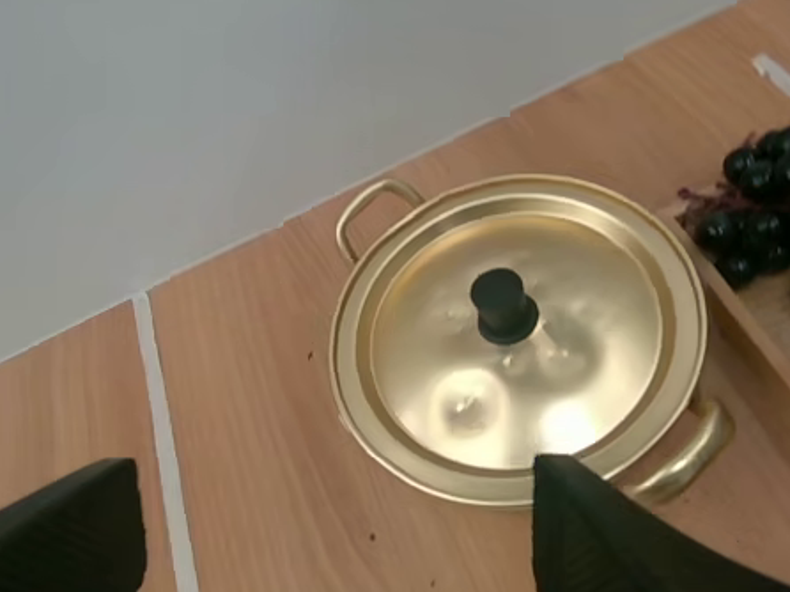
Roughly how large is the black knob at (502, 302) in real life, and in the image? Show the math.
Actual span ≈ 3.4 cm
Endpoints: (491, 269), (515, 341)
Span in pixels = √((515 − 491)² + (341 − 269)²) = 76 px
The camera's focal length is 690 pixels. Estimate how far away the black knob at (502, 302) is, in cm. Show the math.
Distance = focal length × actual span ÷ span in pixels = 690 × 3.4 ÷ 76 = 30.9 cm
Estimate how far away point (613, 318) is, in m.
0.302
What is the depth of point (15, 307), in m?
0.472
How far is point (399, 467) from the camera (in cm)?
29.5
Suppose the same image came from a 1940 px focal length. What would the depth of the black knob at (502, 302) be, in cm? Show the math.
Distance = focal length × actual span ÷ span in pixels = 1940 × 3.4 ÷ 76 = 86.8 cm
